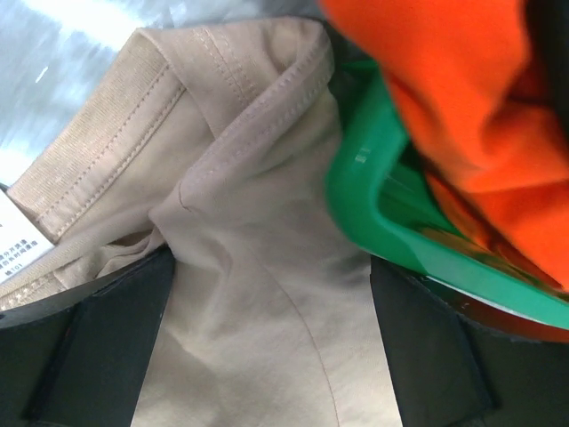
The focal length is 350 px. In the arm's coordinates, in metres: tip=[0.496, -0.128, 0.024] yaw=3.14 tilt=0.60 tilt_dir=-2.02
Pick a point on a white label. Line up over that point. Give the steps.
White label: at (22, 242)
Spot straight below the gripper: (269, 257)
Error right in the image: about -0.092 m
Error up in the image: about 0.014 m
Image right, in the arm's axes = (cos(yaw), sin(yaw)) = (cos(3.14), sin(3.14)) = (-1.000, 0.002)
Image up, in the arm's axes = (-sin(yaw), cos(yaw)) = (-0.002, -1.000)
Move = error right * image right + error up * image up = -0.092 * (-1.000, 0.002) + 0.014 * (-0.002, -1.000) = (0.092, -0.014) m
Target = tip + move = (0.496, -0.128) + (0.092, -0.014) = (0.588, -0.142) m
Length of the move = sqrt(0.092^2 + (-0.014)^2) = 0.093 m
Lined up before moving (within 0.02 m)? 0.093 >= 0.02, so no
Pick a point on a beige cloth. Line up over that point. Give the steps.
Beige cloth: at (198, 150)
Spot straight below the gripper: (269, 257)
Error right in the image: about -0.026 m
Error up in the image: about 0.047 m
Image right, in the arm's axes = (cos(yaw), sin(yaw)) = (cos(3.14), sin(3.14)) = (-1.000, 0.002)
Image up, in the arm's axes = (-sin(yaw), cos(yaw)) = (-0.002, -1.000)
Move = error right * image right + error up * image up = -0.026 * (-1.000, 0.002) + 0.047 * (-0.002, -1.000) = (0.026, -0.047) m
Target = tip + move = (0.496, -0.128) + (0.026, -0.047) = (0.522, -0.175) m
Length of the move = sqrt(0.026^2 + (-0.047)^2) = 0.054 m
Lined up before moving (within 0.02 m)? 0.054 >= 0.02, so no
